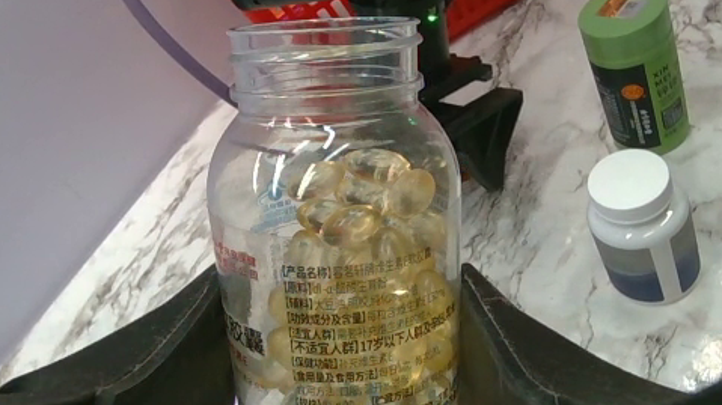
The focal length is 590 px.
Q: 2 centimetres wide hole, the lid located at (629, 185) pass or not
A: No.
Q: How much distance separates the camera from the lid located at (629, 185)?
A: Roughly 0.288 metres from the viewpoint.
